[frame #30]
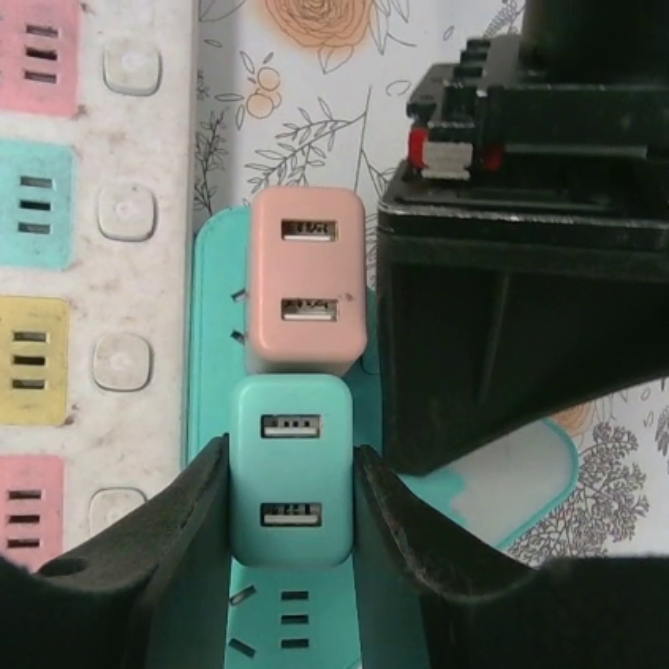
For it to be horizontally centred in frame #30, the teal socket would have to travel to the right.
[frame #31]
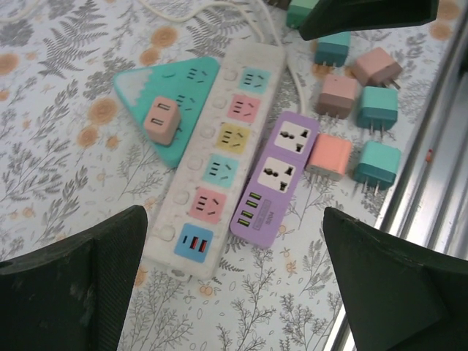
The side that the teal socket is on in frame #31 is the right.
